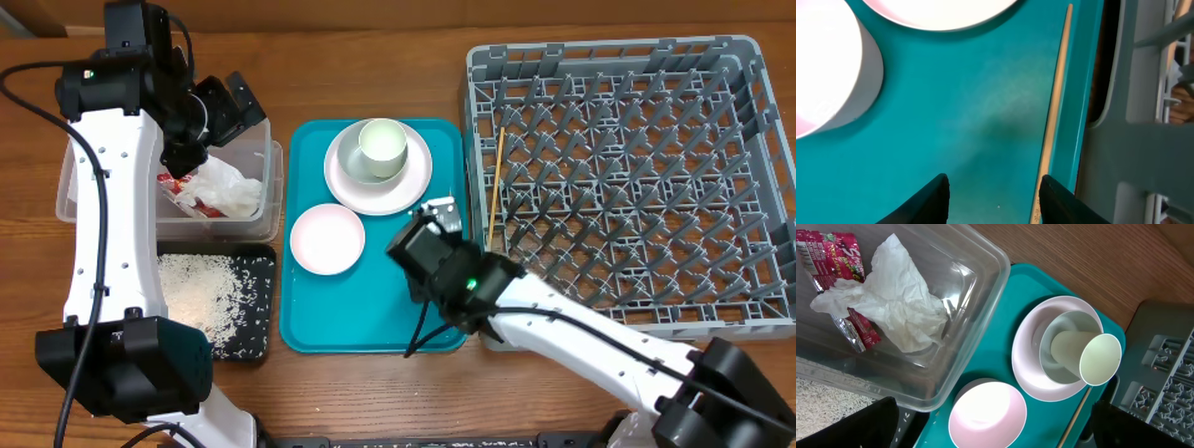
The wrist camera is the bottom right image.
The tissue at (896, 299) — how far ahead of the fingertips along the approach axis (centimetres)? Estimated 16.6 centimetres.
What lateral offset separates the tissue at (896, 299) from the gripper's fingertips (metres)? For the tissue at (896, 299): 0.119 metres to the left.
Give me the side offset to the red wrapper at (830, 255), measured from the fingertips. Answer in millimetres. My estimate is 179 millimetres to the left.
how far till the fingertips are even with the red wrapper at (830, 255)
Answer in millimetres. 162 millimetres forward.
